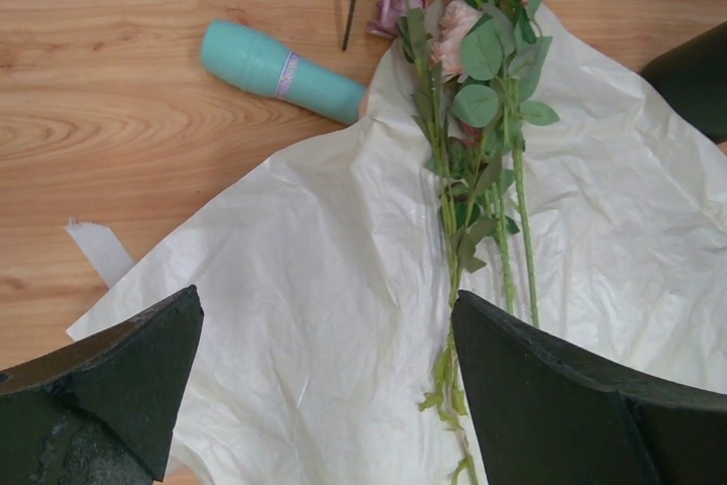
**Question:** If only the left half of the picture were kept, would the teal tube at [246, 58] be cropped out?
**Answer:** No

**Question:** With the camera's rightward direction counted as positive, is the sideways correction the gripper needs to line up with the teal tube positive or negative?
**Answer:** Negative

